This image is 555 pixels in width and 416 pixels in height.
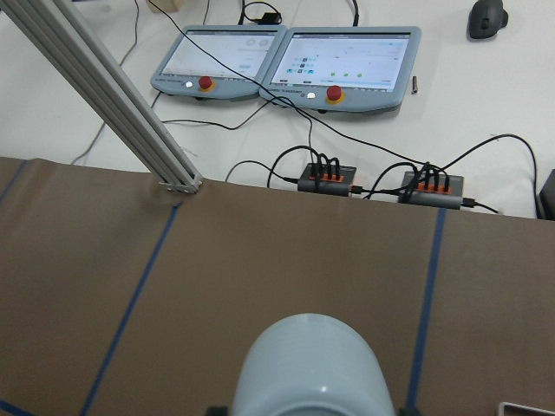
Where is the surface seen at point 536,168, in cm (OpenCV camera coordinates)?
(41.2, -6.1, 64.0)

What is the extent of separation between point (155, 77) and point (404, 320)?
802 millimetres

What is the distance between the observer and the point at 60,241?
0.686 meters

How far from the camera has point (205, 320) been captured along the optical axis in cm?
54.8

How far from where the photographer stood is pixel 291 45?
0.897 metres

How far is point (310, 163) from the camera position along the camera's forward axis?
725 millimetres

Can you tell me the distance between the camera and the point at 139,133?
20.85 inches

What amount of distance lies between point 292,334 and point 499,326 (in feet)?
1.246

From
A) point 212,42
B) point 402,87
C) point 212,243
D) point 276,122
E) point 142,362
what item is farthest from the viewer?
point 212,42

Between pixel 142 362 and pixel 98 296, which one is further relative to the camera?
pixel 98 296

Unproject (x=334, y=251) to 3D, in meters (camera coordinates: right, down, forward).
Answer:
(0.076, 0.062, 0.548)

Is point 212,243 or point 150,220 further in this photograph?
point 150,220

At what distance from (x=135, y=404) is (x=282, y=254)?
0.889 feet

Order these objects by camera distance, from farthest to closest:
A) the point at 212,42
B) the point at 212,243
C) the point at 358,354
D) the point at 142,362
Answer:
the point at 212,42
the point at 212,243
the point at 142,362
the point at 358,354

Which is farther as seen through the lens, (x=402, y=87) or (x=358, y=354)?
(x=402, y=87)

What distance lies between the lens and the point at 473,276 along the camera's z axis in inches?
19.11

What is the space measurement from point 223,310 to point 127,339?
14.5cm

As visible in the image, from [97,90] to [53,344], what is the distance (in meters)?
0.381

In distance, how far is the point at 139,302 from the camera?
58.7 centimetres

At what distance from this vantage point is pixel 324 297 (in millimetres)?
520

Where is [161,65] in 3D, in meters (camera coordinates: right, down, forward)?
(-0.288, -0.349, 0.989)

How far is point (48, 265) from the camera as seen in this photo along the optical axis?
2.183 feet

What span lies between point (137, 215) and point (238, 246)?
19.9cm
